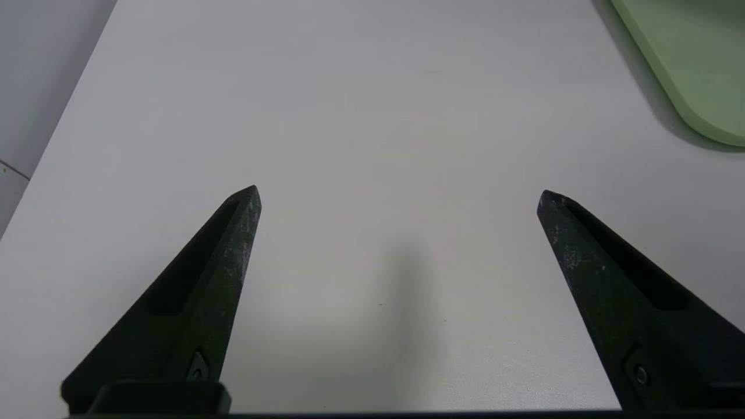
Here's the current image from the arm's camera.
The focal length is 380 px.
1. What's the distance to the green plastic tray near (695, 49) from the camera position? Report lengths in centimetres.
~26.6 centimeters
